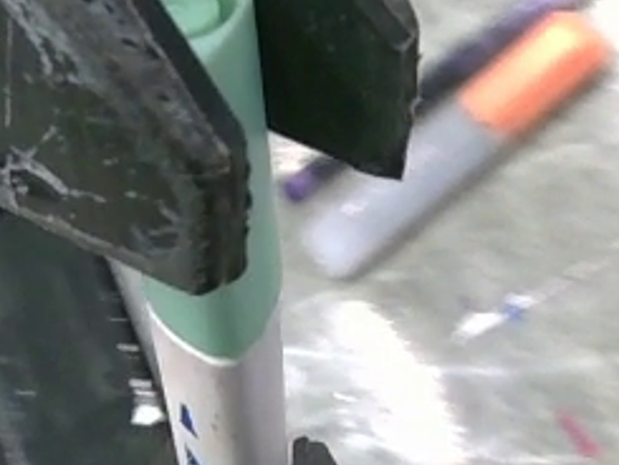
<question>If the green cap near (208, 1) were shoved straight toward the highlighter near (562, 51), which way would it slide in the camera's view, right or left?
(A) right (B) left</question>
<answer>A</answer>
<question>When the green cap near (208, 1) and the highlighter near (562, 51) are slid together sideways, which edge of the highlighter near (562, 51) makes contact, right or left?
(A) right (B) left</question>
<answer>B</answer>
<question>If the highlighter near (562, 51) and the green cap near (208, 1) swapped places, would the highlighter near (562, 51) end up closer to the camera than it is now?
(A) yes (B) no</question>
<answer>A</answer>
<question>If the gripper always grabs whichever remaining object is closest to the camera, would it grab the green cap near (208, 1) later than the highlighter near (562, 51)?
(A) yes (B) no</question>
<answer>B</answer>
